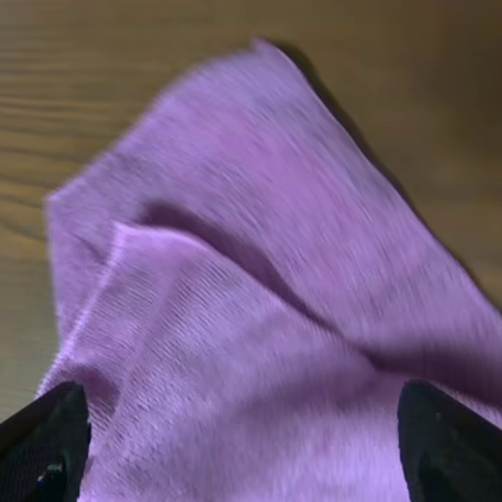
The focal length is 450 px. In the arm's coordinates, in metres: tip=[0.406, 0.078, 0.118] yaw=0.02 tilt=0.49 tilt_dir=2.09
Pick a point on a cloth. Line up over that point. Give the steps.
Cloth: at (264, 293)
Going straight down, the gripper lands at: (304, 319)
Offset right in the picture ~ -0.020 m
Offset up in the picture ~ 0.012 m
Picture right, in the arm's axes = (cos(yaw), sin(yaw)) = (cos(0.02), sin(0.02)) = (1.000, 0.020)
Picture up, in the arm's axes = (-sin(yaw), cos(yaw)) = (-0.020, 1.000)
Move = offset right * picture right + offset up * picture up = -0.020 * (1.000, 0.020) + 0.012 * (-0.020, 1.000) = (-0.020, 0.012) m
Goal = tip + move = (0.406, 0.078) + (-0.020, 0.012) = (0.386, 0.090) m
Distance to move = sqrt((-0.020)**2 + 0.012**2) = 0.023 m
Lined up before the move (within 0.02 m)? 0.023 >= 0.02, so no
